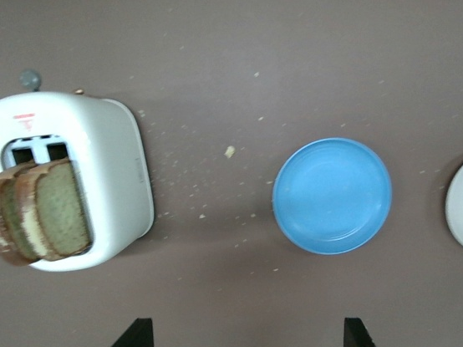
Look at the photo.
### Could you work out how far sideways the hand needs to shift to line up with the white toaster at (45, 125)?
left by 9.9 inches

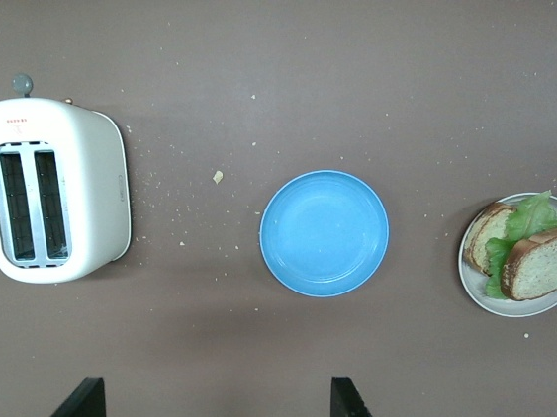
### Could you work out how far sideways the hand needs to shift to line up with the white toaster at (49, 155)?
left by 8.9 inches

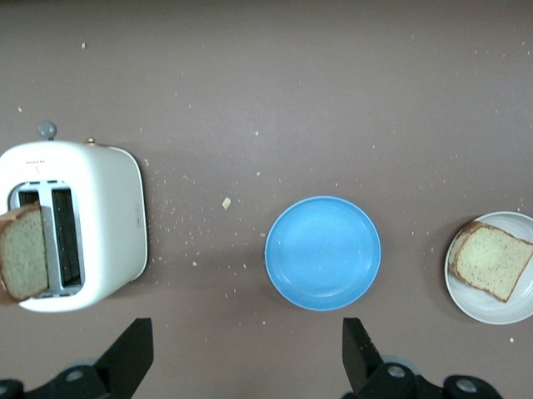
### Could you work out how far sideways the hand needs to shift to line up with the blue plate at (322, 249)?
right by 4.1 inches

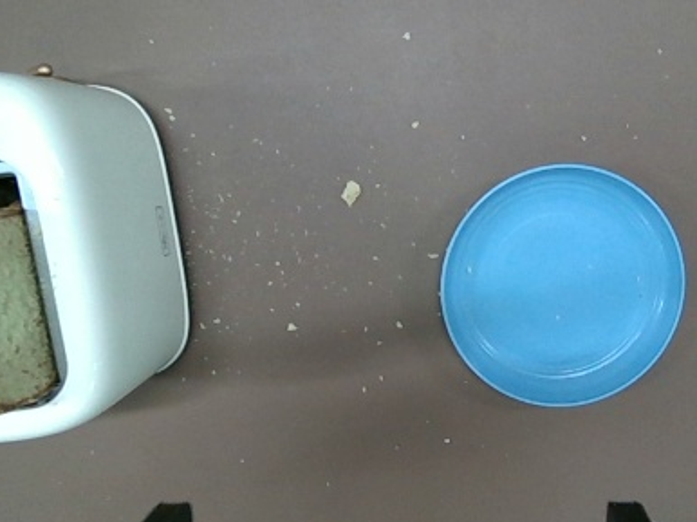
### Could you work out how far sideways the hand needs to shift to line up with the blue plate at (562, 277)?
right by 4.1 inches

